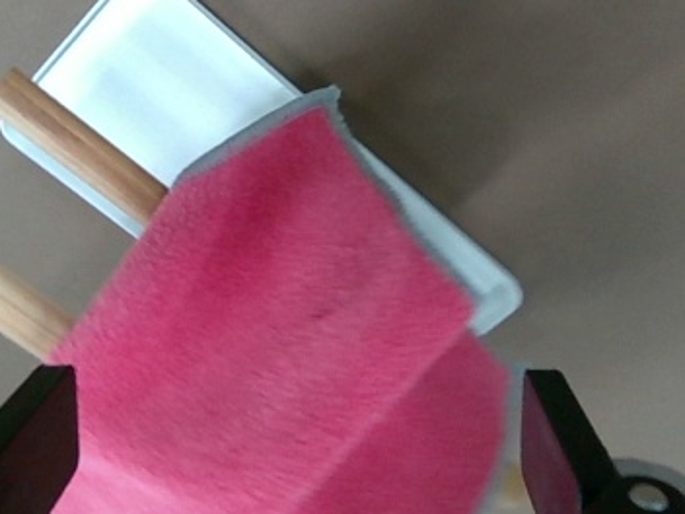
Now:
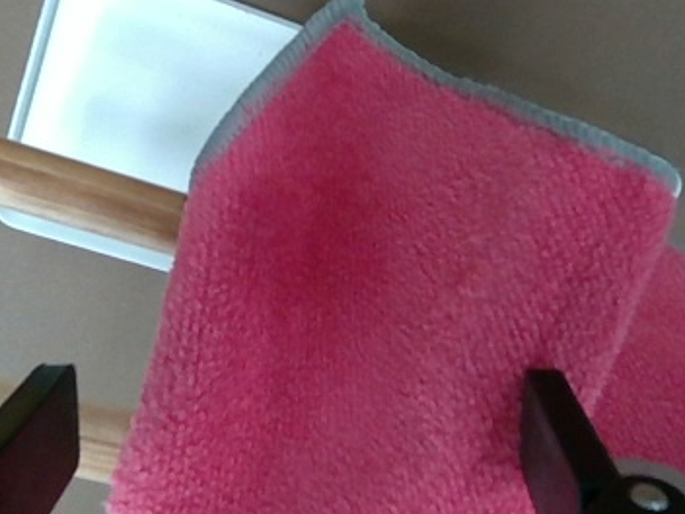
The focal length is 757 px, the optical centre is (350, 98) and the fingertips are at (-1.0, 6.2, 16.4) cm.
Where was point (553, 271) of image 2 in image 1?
[380, 332]
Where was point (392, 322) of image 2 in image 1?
[267, 325]
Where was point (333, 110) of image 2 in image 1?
[286, 166]
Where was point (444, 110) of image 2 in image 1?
[360, 196]
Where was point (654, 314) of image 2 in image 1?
[446, 383]
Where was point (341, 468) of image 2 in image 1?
[198, 407]
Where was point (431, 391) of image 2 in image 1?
[274, 380]
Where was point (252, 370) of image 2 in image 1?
[165, 322]
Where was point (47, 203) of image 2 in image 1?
[74, 159]
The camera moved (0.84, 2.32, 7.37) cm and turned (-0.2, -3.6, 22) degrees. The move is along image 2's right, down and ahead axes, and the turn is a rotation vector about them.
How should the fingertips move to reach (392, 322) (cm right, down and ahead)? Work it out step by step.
Same point in image 1: (267, 325)
Lens distortion: small, but the shift is too small to rely on once the turn is undone
Estimated depth: about 15.4 cm
Right of the camera = (x - centre x) * depth / focal length = (392 - 350) * 15.4 / 757 = 0.9 cm
Down from the camera = (y - centre y) * depth / focal length = (322 - 98) * 15.4 / 757 = 4.6 cm
From the fingertips = (right, down, depth) - fingertips = (0.9, 4.6, 15.4) - (-1.0, 6.2, 16.4) = (1.9, -1.6, -1.0) cm
If I closed now, would that point be between the fingertips? maybe
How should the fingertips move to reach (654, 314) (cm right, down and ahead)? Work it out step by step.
Same point in image 1: (446, 383)
Lens distortion: small
Without the rotation = (446, 383) rotated by (0.2, 3.6, -22) degrees = (595, 318)
Parallax in x = 595 - 654 = -59 px
Pixels from centre = 595 - 350 = 245 px
Depth = (focal length * move right - pixels from centre * move ahead) / parallax = (757 * 0.84 - 245 * 7.37) / (-59) = (635.88 - 1805.65) / (-59) = -1169.77 / (-59) = 19.8 cm
Right of the camera = (x - centre x) * depth / focal length = (654 - 350) * 19.8 / 757 = 8.0 cm
Down from the camera = (y - centre y) * depth / focal length = (314 - 98) * 19.8 / 757 = 5.6 cm
From the fingertips = (right, down, depth) - fingertips = (8.0, 5.6, 19.8) - (-1.0, 6.2, 16.4) = (9.0, -0.6, 3.4) cm
If I closed now, would that point be between the fingertips? no
